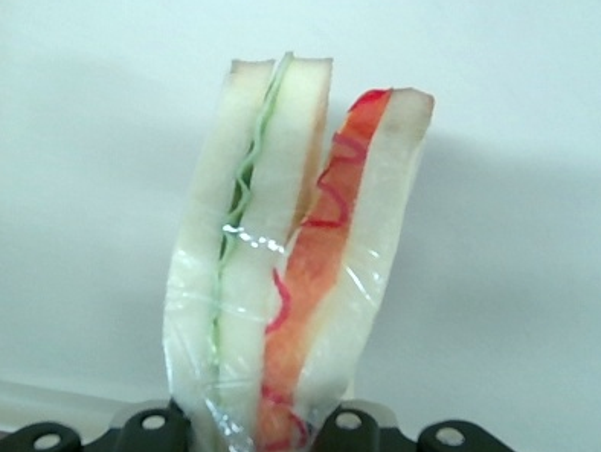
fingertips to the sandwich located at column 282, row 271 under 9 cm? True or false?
True
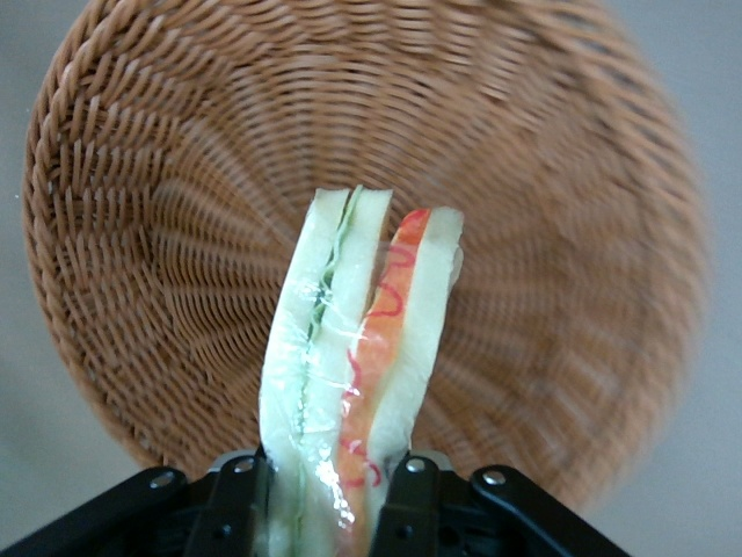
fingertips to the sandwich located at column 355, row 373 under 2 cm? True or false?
False
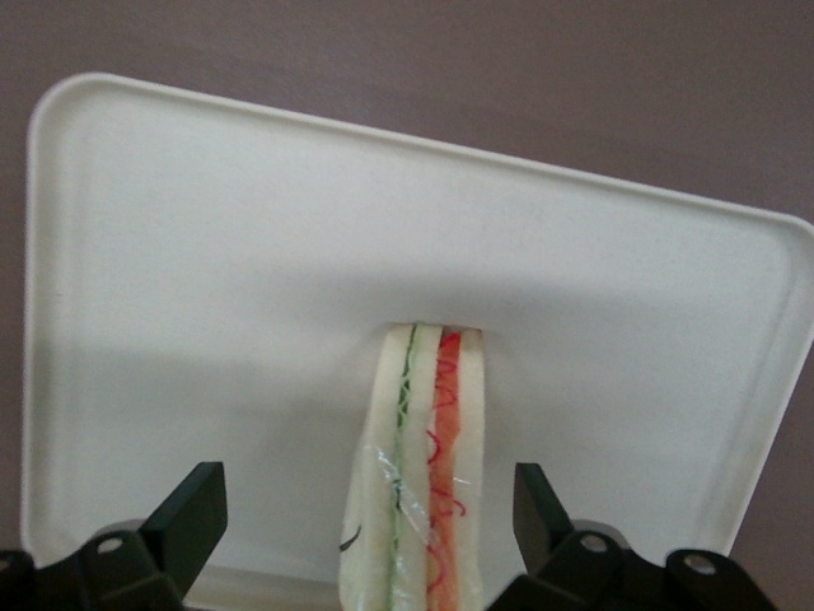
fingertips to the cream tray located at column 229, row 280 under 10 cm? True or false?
False
